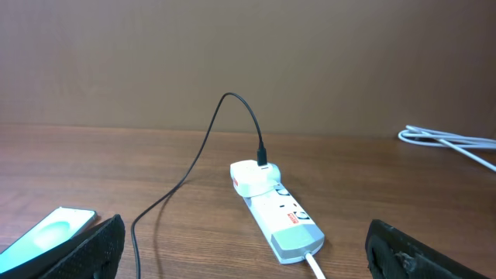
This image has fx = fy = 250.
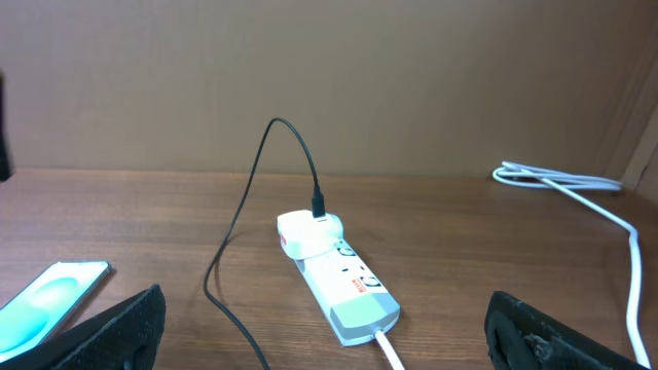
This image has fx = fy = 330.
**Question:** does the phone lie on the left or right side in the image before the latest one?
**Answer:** Left

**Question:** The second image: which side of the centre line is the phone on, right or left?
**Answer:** Left

